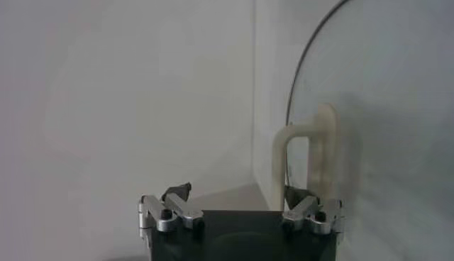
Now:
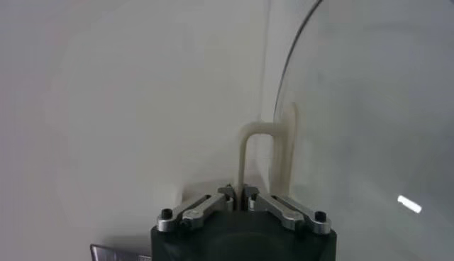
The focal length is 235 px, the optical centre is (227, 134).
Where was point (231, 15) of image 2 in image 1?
[211, 25]
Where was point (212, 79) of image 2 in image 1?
[198, 92]
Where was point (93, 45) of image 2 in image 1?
[73, 68]
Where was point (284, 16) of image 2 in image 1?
[263, 22]
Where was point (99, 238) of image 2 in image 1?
out of view
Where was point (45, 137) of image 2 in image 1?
[32, 167]
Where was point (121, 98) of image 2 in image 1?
[107, 120]
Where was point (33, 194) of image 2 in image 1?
[24, 227]
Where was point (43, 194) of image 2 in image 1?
[34, 226]
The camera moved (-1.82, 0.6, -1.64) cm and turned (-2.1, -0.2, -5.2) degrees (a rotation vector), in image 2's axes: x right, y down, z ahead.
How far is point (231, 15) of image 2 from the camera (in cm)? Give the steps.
Match in image 1: (211, 25)
Lens distortion: small
With the camera's turn undone = (211, 25) rotated by (2.1, 0.2, 5.2) degrees = (222, 13)
Parallax in x = 222 - 231 = -9 px, too small to triangulate
Estimated depth ≈ 47.3 cm
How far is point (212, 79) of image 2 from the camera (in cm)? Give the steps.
Match in image 1: (198, 92)
Lens distortion: small
With the camera's turn undone = (198, 92) rotated by (2.1, 0.2, 5.2) degrees = (203, 81)
Parallax in x = 203 - 212 = -9 px, too small to triangulate
Estimated depth ≈ 52.1 cm
